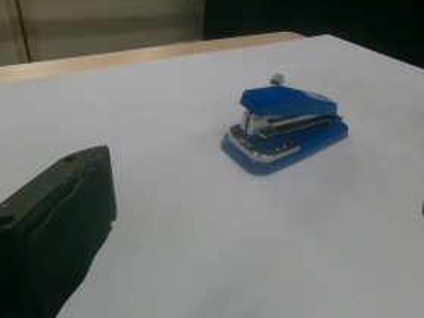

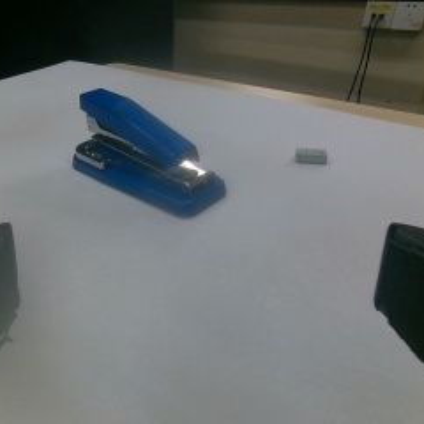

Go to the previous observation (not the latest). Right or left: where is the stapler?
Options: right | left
right
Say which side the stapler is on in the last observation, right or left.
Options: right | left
left
